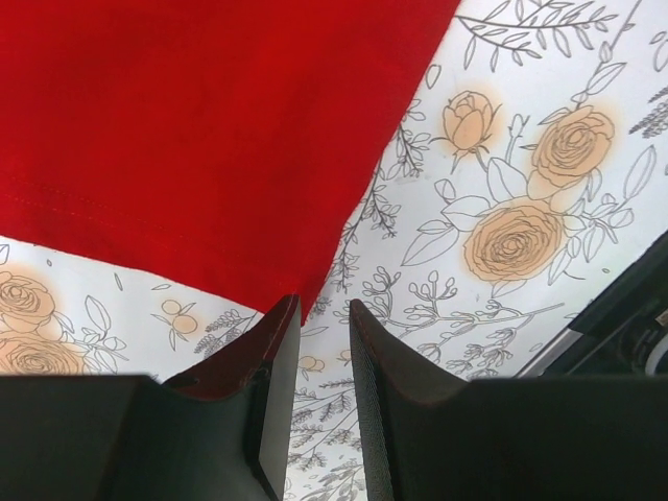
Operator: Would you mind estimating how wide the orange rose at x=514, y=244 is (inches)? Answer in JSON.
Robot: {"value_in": 1.5}
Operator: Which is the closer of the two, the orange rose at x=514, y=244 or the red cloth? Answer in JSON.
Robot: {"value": "red cloth"}
